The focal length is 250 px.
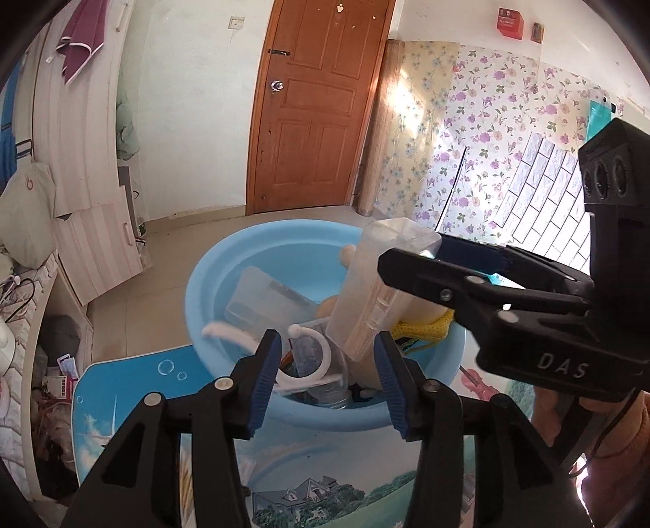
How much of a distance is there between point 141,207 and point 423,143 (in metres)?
1.843

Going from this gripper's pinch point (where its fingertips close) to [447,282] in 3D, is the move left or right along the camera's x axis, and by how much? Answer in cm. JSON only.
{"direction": "right", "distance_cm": 4.9}

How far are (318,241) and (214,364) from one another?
213mm

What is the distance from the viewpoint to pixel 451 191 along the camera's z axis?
1.179 meters

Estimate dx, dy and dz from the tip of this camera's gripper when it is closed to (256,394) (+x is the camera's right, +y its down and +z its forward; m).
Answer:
(-0.024, 0.008, -0.053)

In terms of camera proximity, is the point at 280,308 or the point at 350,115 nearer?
the point at 280,308

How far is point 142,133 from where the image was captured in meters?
0.921

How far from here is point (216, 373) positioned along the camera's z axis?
0.431 ft

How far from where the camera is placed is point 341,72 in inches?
50.47

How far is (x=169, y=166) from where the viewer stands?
3.747ft

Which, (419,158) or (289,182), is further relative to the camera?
(289,182)

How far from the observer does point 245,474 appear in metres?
0.149

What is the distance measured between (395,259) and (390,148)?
185.3 cm

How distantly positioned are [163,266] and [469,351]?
132.5cm

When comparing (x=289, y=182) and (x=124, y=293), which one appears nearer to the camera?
(x=124, y=293)

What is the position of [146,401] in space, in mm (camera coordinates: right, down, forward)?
(-62, 44, 60)

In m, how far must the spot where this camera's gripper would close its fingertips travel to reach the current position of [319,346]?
0.054

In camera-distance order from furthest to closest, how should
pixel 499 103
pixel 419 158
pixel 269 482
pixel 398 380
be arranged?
pixel 419 158 > pixel 499 103 > pixel 269 482 > pixel 398 380

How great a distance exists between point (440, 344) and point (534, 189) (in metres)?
1.293

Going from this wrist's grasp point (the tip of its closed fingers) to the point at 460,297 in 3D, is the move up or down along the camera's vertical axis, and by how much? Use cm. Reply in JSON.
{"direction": "up", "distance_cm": 2.5}

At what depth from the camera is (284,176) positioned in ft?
5.285

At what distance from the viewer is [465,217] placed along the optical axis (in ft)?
4.314

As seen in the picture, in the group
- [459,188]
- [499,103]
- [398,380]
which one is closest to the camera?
[398,380]

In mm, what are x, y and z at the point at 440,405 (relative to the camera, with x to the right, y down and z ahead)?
(36, 42, 65)

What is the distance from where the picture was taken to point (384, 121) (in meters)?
1.557

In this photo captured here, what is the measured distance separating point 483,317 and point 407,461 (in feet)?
0.652

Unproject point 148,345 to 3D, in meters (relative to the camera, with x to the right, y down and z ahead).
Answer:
(-0.684, 0.284, 0.747)
